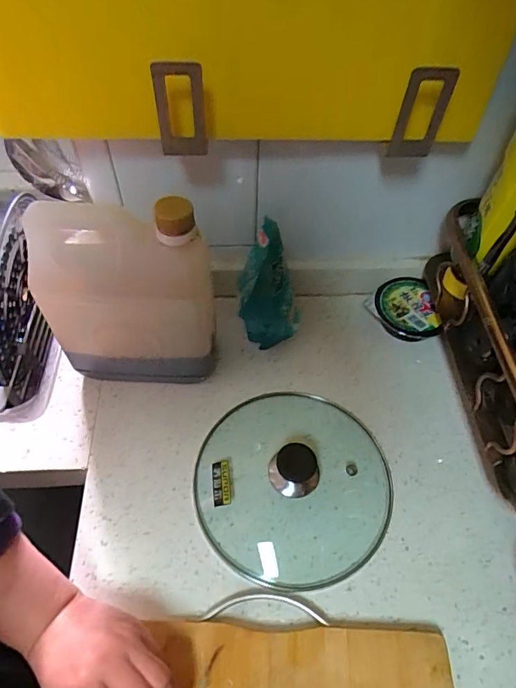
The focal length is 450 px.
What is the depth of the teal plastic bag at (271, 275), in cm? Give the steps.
Endpoints: (265, 217), (291, 337)
True size ~ 13.7 cm
Size in pixels = sqrt((291 - 265)**2 + (337 - 217)**2) = 123 px
Depth = focal length * true size / size in pixels = 450 * 13.7 / 123 = 50.1 cm
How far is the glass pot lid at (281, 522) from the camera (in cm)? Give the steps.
Endpoints: (192, 494), (393, 494)
True size ~ 20.1 cm
Size in pixels = 393 - 192 = 201 px
Depth = focal length * true size / size in pixels = 450 * 20.1 / 201 = 45.0 cm
